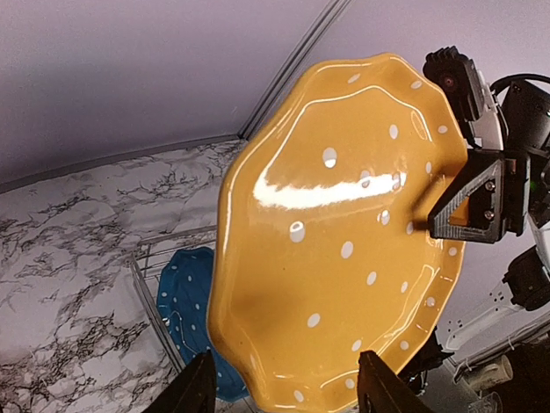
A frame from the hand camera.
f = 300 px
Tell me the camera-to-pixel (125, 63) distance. 42.7 centimeters
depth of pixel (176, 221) 55.0 centimeters
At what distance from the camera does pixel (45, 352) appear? 27.5 centimeters
